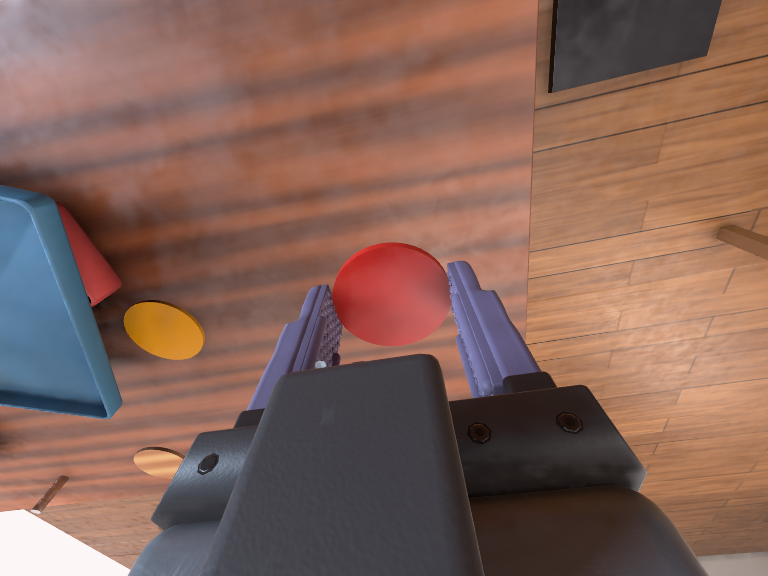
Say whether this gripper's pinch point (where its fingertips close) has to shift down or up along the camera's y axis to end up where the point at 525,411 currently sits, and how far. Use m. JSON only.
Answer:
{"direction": "down", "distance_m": 0.022}

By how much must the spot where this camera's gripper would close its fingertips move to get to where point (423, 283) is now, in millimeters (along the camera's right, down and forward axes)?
(15, -6, -10)

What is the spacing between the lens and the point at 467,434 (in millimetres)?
63

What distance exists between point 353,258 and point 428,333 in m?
0.059

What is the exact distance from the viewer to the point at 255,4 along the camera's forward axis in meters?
0.242

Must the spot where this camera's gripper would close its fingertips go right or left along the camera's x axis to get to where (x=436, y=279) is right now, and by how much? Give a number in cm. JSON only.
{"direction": "right", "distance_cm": 2.1}

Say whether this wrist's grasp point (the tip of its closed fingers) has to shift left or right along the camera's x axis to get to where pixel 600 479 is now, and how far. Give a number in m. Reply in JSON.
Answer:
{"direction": "right", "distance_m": 0.033}

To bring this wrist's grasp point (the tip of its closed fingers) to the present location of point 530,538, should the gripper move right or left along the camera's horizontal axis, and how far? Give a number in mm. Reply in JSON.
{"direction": "right", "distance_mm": 18}

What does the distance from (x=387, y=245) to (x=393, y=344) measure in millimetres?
59

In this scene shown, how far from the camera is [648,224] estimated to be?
120.0 cm

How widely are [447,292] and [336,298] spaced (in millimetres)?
55

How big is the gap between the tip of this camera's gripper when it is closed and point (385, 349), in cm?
28.8

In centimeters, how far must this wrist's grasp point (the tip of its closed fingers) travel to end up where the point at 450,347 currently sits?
29.9

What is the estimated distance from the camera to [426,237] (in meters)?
0.345

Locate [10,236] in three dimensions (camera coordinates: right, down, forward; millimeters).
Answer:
(-357, -49, 291)

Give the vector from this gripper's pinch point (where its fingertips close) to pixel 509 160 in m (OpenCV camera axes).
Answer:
(0.120, -0.131, 0.144)

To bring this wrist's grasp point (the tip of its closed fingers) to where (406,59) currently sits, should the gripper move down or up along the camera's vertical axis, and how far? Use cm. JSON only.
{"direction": "up", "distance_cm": 19.9}

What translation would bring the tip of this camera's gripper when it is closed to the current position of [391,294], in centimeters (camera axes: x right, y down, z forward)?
(0.0, -0.1, -0.6)

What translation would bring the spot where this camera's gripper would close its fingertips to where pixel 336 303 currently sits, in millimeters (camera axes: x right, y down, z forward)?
(-28, 4, -3)

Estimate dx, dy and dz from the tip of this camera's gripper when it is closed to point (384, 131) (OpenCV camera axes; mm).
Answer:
(-3, -153, 131)
